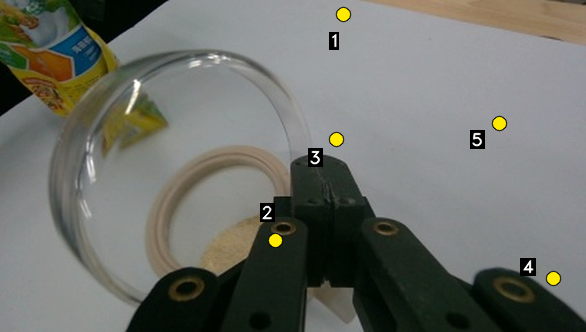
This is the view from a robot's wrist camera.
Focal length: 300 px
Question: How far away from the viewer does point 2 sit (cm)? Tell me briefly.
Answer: Looks like 6.8 cm.

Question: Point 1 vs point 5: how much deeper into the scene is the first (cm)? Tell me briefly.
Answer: My estimate is 14.3 cm.

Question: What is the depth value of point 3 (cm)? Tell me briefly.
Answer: Estimated at 27.1 cm.

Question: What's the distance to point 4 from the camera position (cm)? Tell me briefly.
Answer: It's roughly 17.3 cm from the lens.

